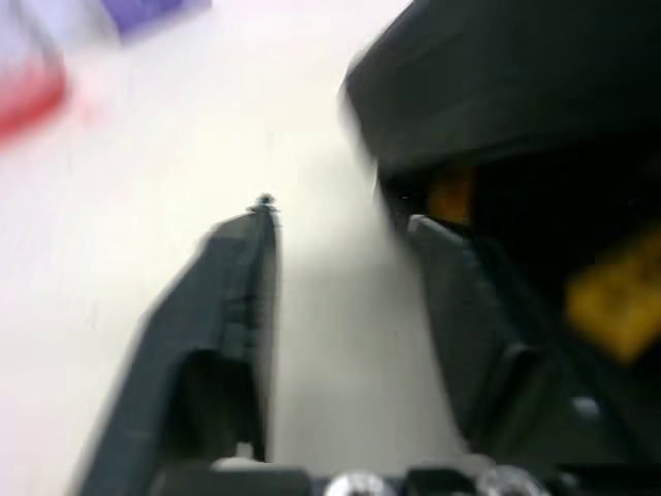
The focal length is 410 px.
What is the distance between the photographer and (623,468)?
0.176 ft

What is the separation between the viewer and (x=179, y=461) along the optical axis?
0.064 meters

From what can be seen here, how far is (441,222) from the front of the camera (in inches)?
3.54

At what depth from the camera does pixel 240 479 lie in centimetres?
5.7

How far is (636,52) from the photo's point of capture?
7.0cm

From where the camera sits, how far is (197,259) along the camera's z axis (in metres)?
0.068

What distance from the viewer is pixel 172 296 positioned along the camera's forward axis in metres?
0.064

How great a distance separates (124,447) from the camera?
0.185 ft

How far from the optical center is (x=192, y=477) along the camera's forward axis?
58mm
